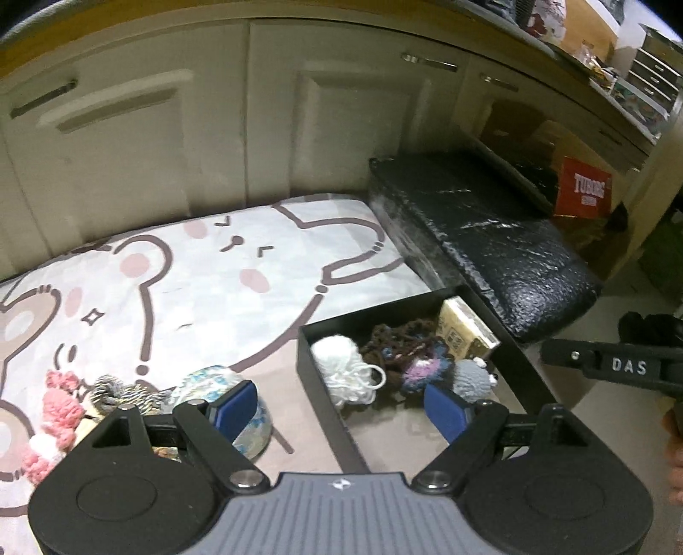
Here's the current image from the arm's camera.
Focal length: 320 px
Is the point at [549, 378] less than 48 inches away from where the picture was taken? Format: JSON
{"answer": true}
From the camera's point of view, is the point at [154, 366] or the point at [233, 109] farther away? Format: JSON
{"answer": "point at [233, 109]"}
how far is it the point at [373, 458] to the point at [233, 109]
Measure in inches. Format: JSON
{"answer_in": 17.3}
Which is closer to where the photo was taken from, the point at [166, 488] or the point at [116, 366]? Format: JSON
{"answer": "point at [166, 488]"}
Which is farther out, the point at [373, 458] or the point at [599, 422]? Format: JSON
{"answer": "point at [599, 422]"}
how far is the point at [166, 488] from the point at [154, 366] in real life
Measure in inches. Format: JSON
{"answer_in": 11.3}
